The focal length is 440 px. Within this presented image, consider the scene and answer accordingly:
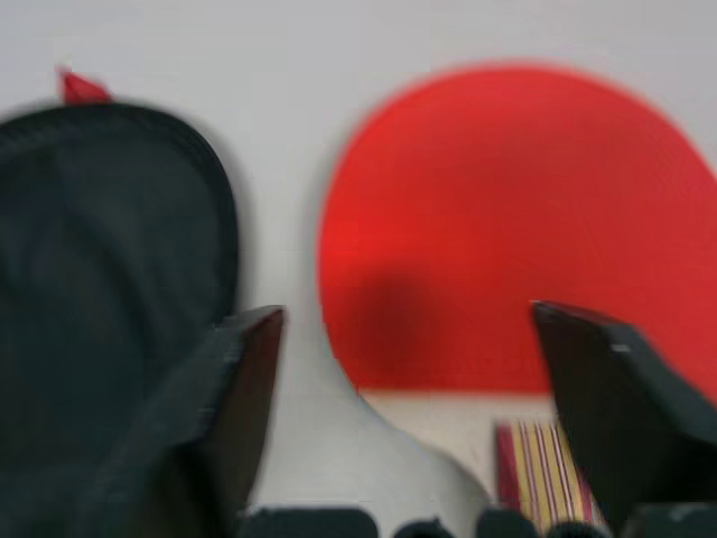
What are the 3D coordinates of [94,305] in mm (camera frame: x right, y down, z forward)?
(-104, 15, 178)

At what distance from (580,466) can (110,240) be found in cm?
18.5

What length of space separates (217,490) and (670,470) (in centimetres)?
6.4

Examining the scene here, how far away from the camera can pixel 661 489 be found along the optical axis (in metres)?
0.063

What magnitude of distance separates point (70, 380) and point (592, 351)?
17.9 cm

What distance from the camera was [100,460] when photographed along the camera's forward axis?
0.502ft

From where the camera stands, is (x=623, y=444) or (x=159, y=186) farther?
(x=159, y=186)

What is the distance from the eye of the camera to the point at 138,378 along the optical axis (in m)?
0.167

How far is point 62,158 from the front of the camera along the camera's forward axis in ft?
0.656

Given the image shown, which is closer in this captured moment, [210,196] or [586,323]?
[586,323]

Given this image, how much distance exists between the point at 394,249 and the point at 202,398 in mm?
126

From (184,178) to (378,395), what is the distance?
12.0cm

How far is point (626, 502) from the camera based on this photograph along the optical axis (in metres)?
0.068

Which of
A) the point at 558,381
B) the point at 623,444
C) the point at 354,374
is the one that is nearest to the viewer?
the point at 623,444

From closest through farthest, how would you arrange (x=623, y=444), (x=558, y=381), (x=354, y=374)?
(x=623, y=444), (x=558, y=381), (x=354, y=374)

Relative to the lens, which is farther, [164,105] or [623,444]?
[164,105]

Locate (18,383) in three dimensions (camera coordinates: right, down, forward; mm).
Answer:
(-130, 45, 171)

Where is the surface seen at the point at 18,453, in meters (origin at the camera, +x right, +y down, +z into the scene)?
(-0.122, 0.067, 0.160)

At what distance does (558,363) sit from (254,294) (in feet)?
0.385

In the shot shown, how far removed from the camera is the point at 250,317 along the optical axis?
0.087 meters

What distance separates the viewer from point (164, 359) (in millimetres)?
168

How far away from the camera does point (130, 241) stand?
0.184 meters

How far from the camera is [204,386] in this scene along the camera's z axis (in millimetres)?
64
